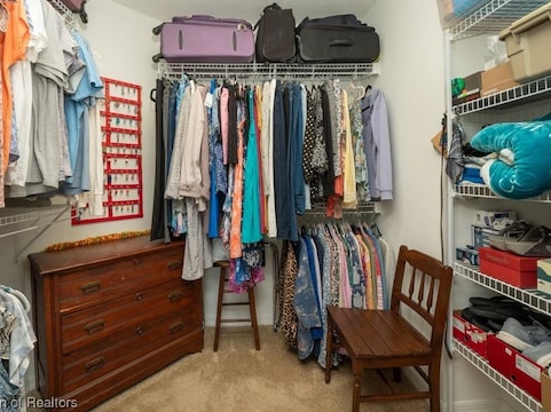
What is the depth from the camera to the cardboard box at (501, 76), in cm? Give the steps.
Edge pixels: (481, 93), (516, 82)
Real span across the view ≈ 13.6 cm
Span in pixels = √((516 − 481)² + (93 − 82)²) = 37 px
Focal length ≈ 290 px
Distance = focal length × real span ÷ span in pixels = 290 × 13.6 ÷ 37 = 106.6 cm
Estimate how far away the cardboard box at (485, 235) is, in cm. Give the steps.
Edge pixels: (471, 233), (498, 233)
Real span across the view ≈ 11.6 cm
Span in pixels = 498 − 471 = 27 px
Distance = focal length × real span ÷ span in pixels = 290 × 11.6 ÷ 27 = 124.6 cm
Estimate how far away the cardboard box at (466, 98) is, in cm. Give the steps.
Edge pixels: (452, 101), (480, 92)
Real span across the view ≈ 12.4 cm
Span in pixels = √((480 − 452)² + (101 − 92)²) = 29 px
Distance = focal length × real span ÷ span in pixels = 290 × 12.4 ÷ 29 = 124.0 cm
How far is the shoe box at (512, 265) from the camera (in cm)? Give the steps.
Edge pixels: (478, 261), (537, 274)
Real span across the view ≈ 20.3 cm
Span in pixels = √((537 − 478)² + (274 − 261)²) = 60 px
Distance = focal length × real span ÷ span in pixels = 290 × 20.3 ÷ 60 = 98.1 cm
